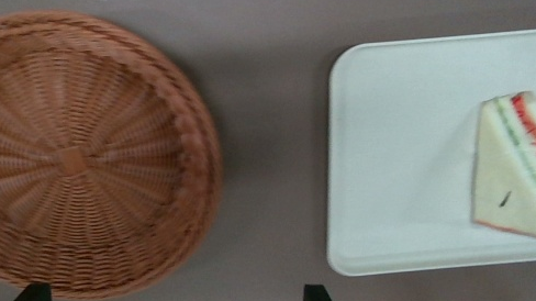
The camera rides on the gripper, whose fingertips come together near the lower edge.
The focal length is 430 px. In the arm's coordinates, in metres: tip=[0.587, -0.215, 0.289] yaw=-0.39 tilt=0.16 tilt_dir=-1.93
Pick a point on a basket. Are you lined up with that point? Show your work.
Basket: at (62, 154)
Where the gripper would land: (195, 129)
Error right in the picture ≈ -0.138 m
Error up in the picture ≈ -0.037 m
Picture right, in the arm's axes = (cos(yaw), sin(yaw)) = (cos(-0.39), sin(-0.39)) = (0.925, -0.380)
Picture up, in the arm's axes = (-sin(yaw), cos(yaw)) = (0.380, 0.925)
Move = error right × picture right + error up × picture up = -0.138 × (0.925, -0.380) + (-0.037) × (0.380, 0.925) = (-0.142, 0.018) m
Goal = tip + move = (0.587, -0.215) + (-0.142, 0.018) = (0.445, -0.197) m
Length of the move = √((-0.142)² + 0.018²) = 0.143 m
Lined up (within 0.02 m)? 0.143 ≥ 0.02, so no
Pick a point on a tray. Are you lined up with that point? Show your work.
Tray: at (397, 149)
Where the gripper would land: (195, 129)
Error right in the picture ≈ 0.210 m
Error up in the picture ≈ -0.041 m
Picture right, in the arm's axes = (cos(yaw), sin(yaw)) = (cos(-0.39), sin(-0.39)) = (0.925, -0.380)
Picture up, in the arm's axes = (-sin(yaw), cos(yaw)) = (0.380, 0.925)
Move = error right × picture right + error up × picture up = 0.210 × (0.925, -0.380) + (-0.041) × (0.380, 0.925) = (0.179, -0.118) m
Goal = tip + move = (0.587, -0.215) + (0.179, -0.118) = (0.766, -0.333) m
Length of the move = √(0.179² + (-0.118)²) = 0.214 m
Lined up (within 0.02 m)? 0.214 ≥ 0.02, so no
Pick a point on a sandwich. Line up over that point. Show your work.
Sandwich: at (517, 173)
Where the gripper would land: (195, 129)
Error right in the picture ≈ 0.303 m
Error up in the picture ≈ -0.047 m
Picture right, in the arm's axes = (cos(yaw), sin(yaw)) = (cos(-0.39), sin(-0.39)) = (0.925, -0.380)
Picture up, in the arm's axes = (-sin(yaw), cos(yaw)) = (0.380, 0.925)
Move = error right × picture right + error up × picture up = 0.303 × (0.925, -0.380) + (-0.047) × (0.380, 0.925) = (0.262, -0.159) m
Goal = tip + move = (0.587, -0.215) + (0.262, -0.159) = (0.849, -0.374) m
Length of the move = √(0.262² + (-0.159)²) = 0.306 m
Lined up before moving (within 0.02 m)? 0.306 ≥ 0.02, so no
